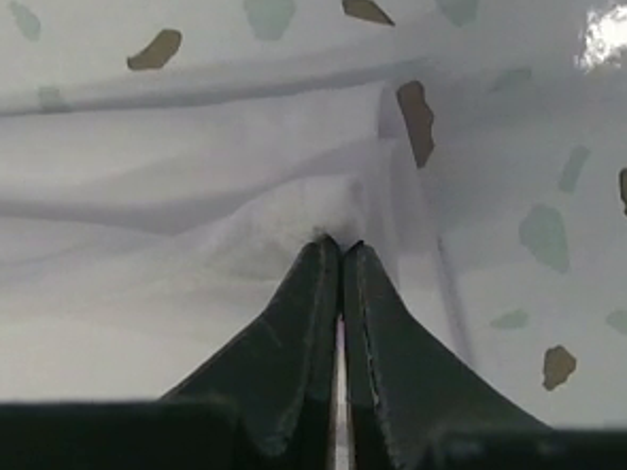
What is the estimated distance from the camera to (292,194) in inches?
7.06

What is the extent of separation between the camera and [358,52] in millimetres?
163

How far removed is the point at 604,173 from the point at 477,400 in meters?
0.10

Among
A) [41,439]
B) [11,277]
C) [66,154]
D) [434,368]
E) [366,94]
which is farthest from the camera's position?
[11,277]

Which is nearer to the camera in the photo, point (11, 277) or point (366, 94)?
point (366, 94)

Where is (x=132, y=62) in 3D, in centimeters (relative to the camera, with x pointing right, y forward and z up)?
(-3.8, 17.4, 3.6)

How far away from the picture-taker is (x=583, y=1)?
0.15 meters

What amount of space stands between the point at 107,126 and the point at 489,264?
8.9 cm

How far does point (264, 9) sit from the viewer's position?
0.16 meters

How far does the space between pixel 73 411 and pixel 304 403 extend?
48 millimetres

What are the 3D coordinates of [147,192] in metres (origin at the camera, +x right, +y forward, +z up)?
(-0.037, 0.188, 0.010)

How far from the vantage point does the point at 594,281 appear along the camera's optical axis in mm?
180

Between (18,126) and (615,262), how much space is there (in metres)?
0.13

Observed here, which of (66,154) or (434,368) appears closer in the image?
(434,368)

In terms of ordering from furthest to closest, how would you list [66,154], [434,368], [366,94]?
[66,154], [366,94], [434,368]

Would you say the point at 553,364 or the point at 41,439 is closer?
the point at 41,439

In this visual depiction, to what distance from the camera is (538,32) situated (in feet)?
0.51

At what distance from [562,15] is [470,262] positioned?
2.28 inches

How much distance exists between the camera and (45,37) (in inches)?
6.89

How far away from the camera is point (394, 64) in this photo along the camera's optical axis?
6.42 inches

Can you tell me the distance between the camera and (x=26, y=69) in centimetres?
18.0

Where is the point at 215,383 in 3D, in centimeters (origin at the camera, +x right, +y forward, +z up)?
(-1.0, 8.7, -1.5)
